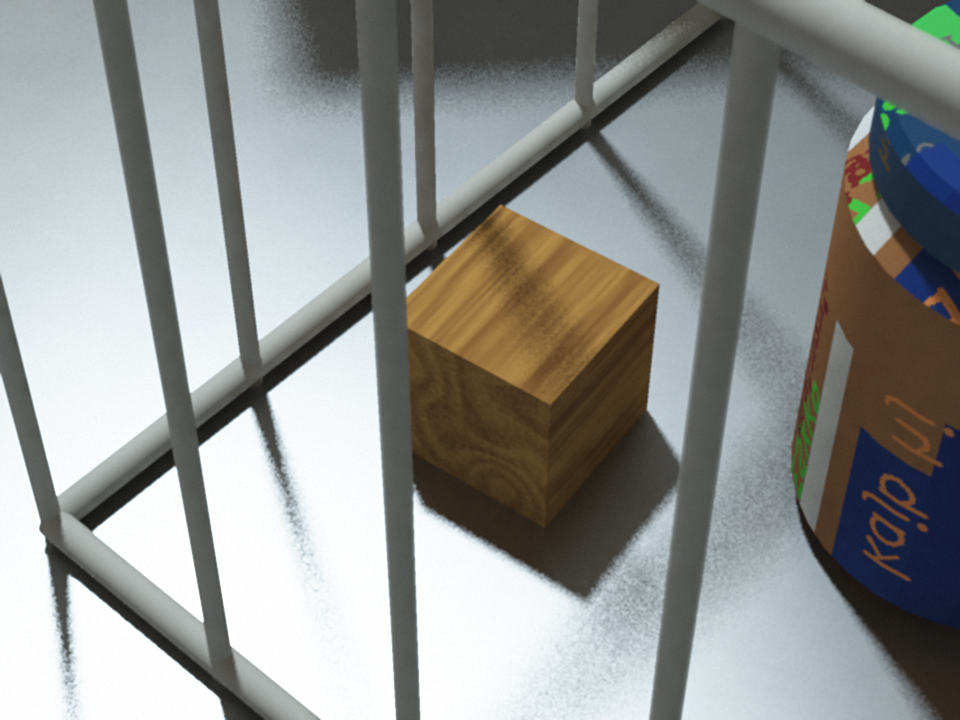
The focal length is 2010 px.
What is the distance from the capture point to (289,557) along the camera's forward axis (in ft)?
1.265

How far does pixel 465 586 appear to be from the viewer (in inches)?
15.01

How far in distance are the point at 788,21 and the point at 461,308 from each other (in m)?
0.213

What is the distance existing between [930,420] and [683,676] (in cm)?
10.1

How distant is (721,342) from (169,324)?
4.54 inches

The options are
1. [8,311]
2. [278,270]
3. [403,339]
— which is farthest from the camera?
[278,270]

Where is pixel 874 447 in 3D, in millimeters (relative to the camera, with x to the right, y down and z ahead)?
(68, 15, 349)

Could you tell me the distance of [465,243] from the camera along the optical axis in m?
0.390

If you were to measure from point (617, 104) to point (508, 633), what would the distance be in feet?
0.492

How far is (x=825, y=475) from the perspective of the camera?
370 mm

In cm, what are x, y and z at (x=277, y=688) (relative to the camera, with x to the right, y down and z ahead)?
(-3.6, 5.8, 35.8)

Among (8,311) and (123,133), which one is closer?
(123,133)

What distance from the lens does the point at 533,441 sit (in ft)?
1.226

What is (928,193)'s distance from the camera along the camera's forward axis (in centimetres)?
31.0

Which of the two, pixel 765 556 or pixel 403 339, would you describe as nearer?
pixel 403 339

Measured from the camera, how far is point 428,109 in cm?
41.0

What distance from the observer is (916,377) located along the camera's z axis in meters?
0.330

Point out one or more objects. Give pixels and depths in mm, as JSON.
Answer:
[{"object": "block", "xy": [527, 362], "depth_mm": 369}]
